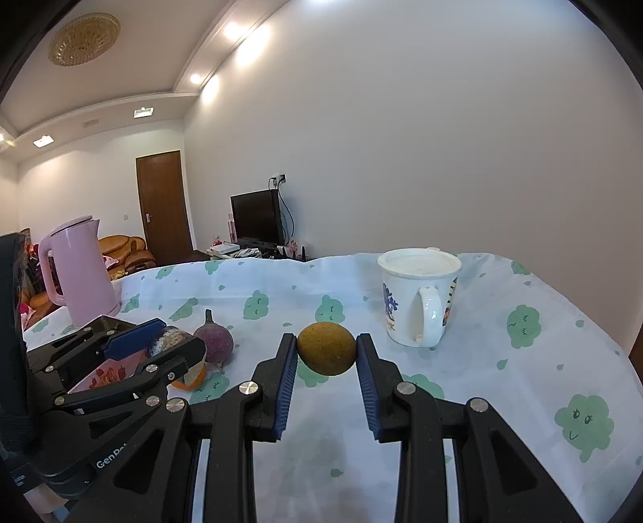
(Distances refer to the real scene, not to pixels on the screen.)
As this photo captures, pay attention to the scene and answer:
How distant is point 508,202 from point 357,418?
1091mm

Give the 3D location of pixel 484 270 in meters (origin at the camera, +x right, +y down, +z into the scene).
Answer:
(0.256, -0.012, 0.338)

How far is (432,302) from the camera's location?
217 mm

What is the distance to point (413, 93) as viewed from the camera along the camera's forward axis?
3.043 feet

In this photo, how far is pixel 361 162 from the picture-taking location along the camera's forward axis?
1.294 metres

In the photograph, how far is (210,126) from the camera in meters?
2.506

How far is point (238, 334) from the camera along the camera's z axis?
323mm

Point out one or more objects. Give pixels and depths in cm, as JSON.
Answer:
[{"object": "brown door", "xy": [162, 205], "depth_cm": 352.3}, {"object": "dark television", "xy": [257, 219], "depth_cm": 197.4}, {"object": "round yellow-brown fruit", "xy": [325, 348], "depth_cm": 10.9}]

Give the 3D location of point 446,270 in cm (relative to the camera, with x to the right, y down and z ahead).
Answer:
(12.5, -0.7, 23.4)

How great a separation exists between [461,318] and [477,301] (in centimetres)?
3.8

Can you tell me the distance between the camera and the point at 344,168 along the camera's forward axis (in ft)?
4.566

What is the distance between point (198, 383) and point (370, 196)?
130.6cm

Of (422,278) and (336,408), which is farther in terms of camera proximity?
(422,278)

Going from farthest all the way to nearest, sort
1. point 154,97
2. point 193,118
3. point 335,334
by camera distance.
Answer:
point 193,118
point 154,97
point 335,334

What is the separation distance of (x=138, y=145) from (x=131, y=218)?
1329mm

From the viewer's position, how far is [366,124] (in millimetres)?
1179

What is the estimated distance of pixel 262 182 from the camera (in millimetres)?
2007

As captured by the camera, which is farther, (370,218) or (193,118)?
(193,118)
